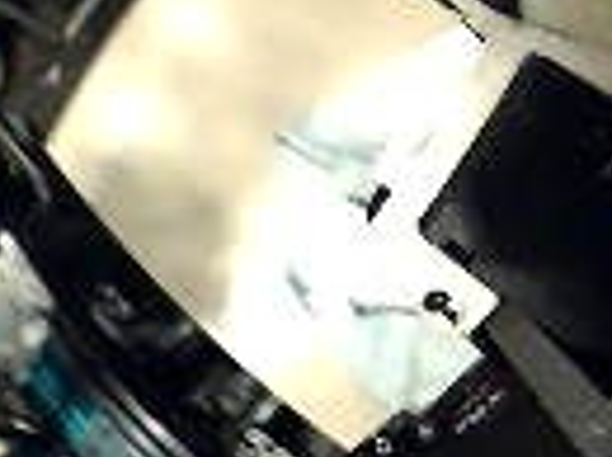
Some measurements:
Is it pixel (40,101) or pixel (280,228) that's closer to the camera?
pixel (280,228)
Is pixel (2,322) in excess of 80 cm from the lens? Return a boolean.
false
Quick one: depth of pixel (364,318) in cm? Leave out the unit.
33.2
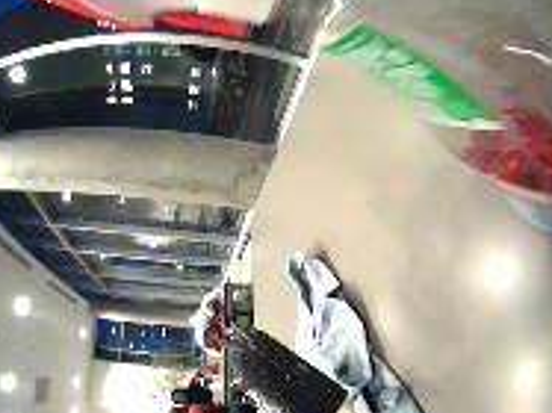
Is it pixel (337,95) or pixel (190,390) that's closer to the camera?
pixel (337,95)
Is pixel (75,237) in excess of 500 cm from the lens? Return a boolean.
false
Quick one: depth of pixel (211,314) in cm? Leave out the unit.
166.6
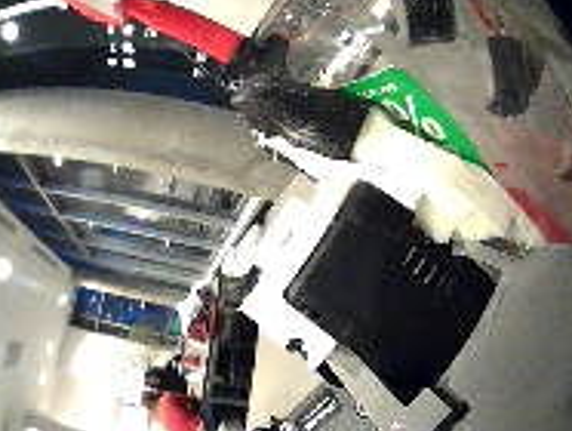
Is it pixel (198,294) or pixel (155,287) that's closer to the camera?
pixel (198,294)
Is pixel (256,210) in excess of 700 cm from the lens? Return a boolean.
false
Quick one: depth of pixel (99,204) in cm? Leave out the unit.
314.6
